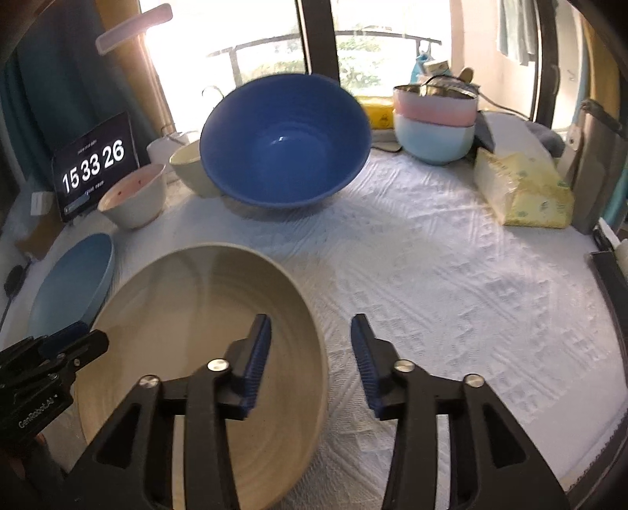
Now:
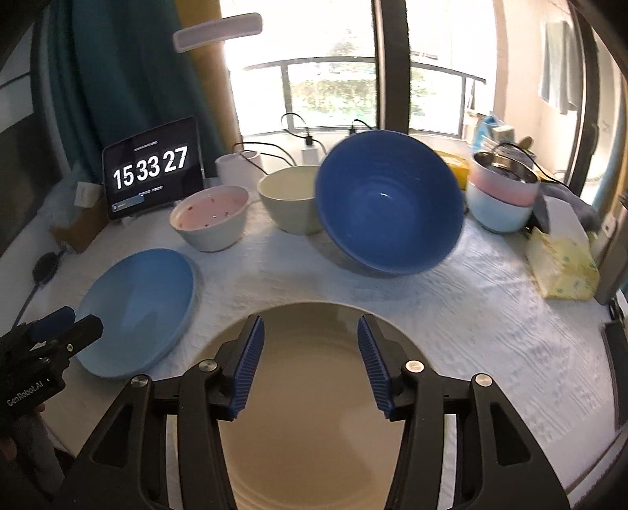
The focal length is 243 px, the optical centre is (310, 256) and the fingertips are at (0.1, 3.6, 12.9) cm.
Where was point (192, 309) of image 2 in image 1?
[111, 281]
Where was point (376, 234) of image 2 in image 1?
[282, 179]
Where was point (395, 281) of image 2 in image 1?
[301, 222]
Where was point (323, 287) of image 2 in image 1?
[225, 239]
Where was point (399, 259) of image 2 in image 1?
[303, 193]
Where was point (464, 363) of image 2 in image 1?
[385, 306]
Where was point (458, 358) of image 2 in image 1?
[376, 299]
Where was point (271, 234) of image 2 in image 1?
[189, 202]
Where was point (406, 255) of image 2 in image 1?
[312, 188]
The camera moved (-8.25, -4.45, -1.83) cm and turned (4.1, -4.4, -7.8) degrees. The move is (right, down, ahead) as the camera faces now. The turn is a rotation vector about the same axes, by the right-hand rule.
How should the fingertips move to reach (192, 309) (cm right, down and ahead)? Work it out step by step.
Match in image 1: (111, 281)
Lens distortion: too large to triangulate
Depth by eye: about 24.9 cm
Right of the camera: about -13.4 cm
Down from the camera: about 6.0 cm
From the fingertips = (right, down, depth) - fingertips = (-13.4, 6.0, 24.9) - (0.1, 3.6, 12.9) = (-13.5, 2.4, 12.0) cm
Between the fingers? no
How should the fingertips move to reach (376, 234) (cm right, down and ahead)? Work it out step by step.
Match in image 1: (282, 179)
Lens distortion: small
Corrected for the turn = (282, 179) rotated by (-4.1, 4.4, 7.8) degrees = (310, 196)
Shift in x = 310 - 376 = -66 px
Pixels from centre = 310 - 310 = 0 px
Depth = (focal length * move right - pixels from centre * move ahead) / shift = (243 * (-8.25) - 0 * (-1.83)) / (-66) = (-2004.75 - 0) / (-66) = -2004.75 / (-66) = 30.4 cm
Right of the camera: about 8.4 cm
Down from the camera: about -2.8 cm
From the fingertips = (right, down, depth) - fingertips = (8.4, -2.8, 30.4) - (0.1, 3.6, 12.9) = (8.3, -6.4, 17.5) cm
Between the fingers? no
